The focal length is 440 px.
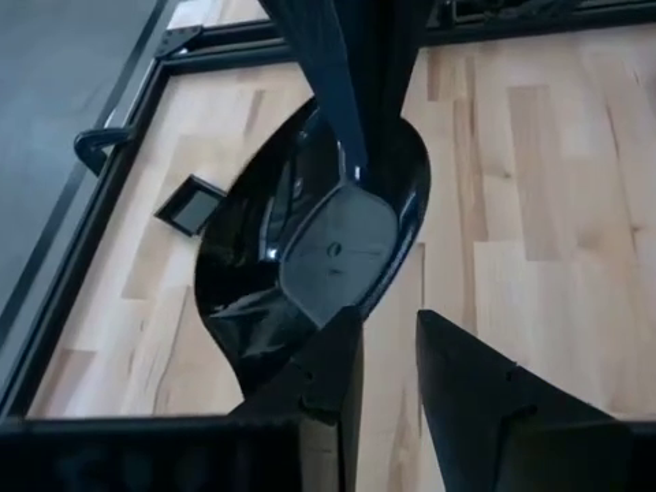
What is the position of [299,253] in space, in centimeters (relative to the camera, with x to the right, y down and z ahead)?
(-0.9, 0.3, 15.3)

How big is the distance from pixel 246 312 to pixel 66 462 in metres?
0.113

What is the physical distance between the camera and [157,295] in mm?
451

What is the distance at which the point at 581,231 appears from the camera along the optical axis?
1.232ft

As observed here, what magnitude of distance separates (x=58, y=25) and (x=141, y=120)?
2.781 meters

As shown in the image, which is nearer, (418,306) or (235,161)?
(418,306)

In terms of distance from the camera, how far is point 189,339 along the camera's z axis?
41.7 centimetres

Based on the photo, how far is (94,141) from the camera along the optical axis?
21.98 inches

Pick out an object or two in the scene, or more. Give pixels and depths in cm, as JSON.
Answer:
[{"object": "glossy black rounded mini plate", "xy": [319, 253], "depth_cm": 14.9}]

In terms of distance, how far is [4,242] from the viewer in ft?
6.121

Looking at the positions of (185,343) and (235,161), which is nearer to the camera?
(185,343)

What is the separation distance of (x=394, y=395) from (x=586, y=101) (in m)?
0.357

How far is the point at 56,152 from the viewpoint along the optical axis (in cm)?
209.3

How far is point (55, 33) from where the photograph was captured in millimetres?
2662

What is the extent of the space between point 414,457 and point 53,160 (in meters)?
2.239

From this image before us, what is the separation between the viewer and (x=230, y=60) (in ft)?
1.993

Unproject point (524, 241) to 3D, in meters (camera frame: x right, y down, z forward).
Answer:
(0.175, -0.004, 0.384)

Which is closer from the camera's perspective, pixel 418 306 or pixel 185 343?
pixel 418 306
